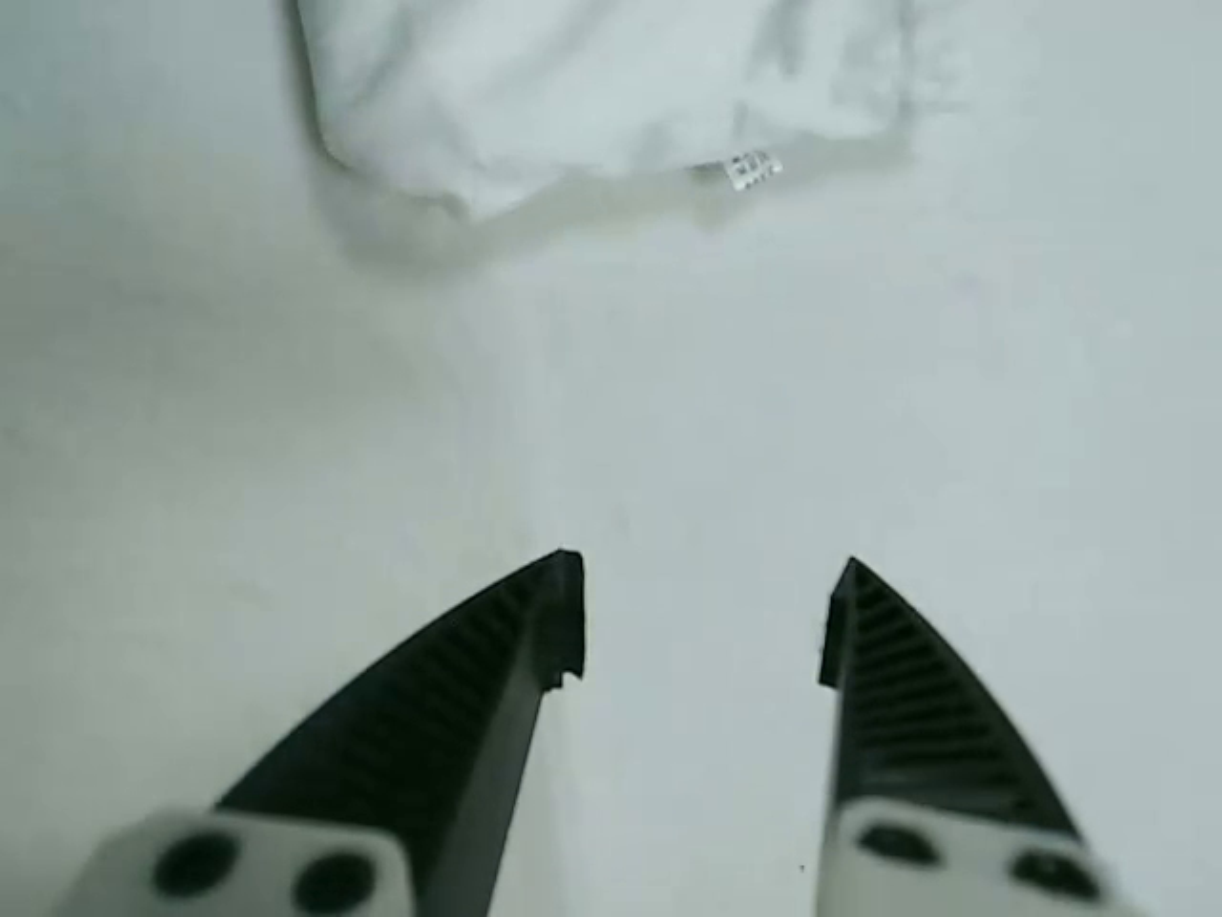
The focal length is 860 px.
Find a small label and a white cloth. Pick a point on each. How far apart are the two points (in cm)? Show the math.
Small label: at (757, 167), depth ≈ 20.7 cm
White cloth: at (472, 100), depth ≈ 18.9 cm
Difference in the image plane ≈ 6.5 cm
Depth difference = 20.7 - 18.9 = 1.8 cm
Straight-line distance = √(difference in the image plane² + depth difference²) = √(6.5² + 1.8²) = 6.7 cm
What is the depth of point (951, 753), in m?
0.089
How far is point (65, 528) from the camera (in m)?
0.228
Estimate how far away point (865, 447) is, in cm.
23.5
